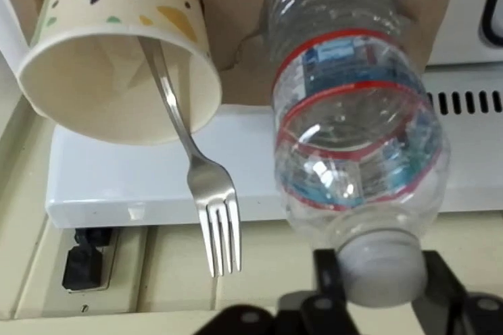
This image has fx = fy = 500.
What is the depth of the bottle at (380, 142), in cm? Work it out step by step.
Actual size ≈ 6.0 cm
Opposite edges: (275, 151), (444, 137)
Apparent size = √((444 − 275)² + (151 − 137)²) = 170 px
Distance = focal length × actual size / apparent size = 500 × 6.0 / 170 = 17.6 cm
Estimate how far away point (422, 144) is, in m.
0.17
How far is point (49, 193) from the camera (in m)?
0.40
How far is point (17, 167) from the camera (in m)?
0.52
